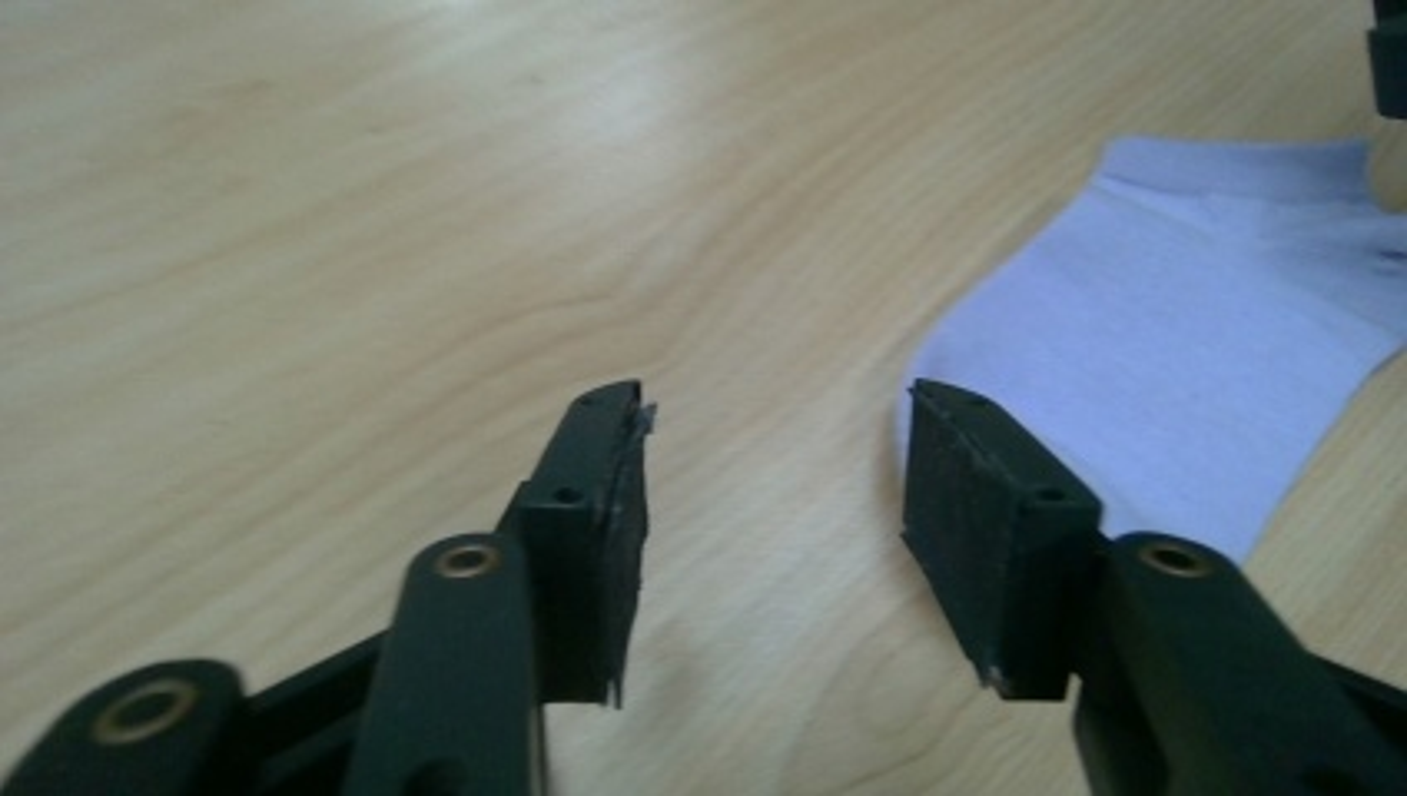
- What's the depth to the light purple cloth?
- 18.6 cm
